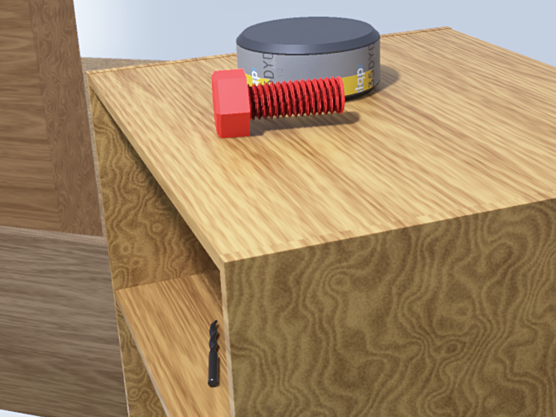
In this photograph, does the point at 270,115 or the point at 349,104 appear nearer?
the point at 270,115

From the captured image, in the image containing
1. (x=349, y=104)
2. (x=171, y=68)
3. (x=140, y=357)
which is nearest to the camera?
(x=349, y=104)

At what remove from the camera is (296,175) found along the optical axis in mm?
429

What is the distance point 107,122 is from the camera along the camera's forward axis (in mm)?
634

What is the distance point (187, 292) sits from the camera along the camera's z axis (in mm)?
673

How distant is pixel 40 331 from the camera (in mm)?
1173

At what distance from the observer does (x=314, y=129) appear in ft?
1.609

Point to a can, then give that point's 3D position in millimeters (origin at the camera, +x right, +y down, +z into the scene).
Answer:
[312, 52], at (19, -86, 515)

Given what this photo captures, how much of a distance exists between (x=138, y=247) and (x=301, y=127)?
22.4 cm

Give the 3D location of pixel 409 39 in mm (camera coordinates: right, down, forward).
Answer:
(94, -121, 672)

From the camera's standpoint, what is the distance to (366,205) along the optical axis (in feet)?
1.290

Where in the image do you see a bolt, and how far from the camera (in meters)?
(269, 100), 0.480 meters

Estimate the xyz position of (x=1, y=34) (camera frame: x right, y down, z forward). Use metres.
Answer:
(-0.755, -0.475, 2.555)

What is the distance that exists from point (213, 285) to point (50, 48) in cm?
208.1

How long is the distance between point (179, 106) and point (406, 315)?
0.216m

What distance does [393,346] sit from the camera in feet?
1.277

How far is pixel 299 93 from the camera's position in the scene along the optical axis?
1.576 ft
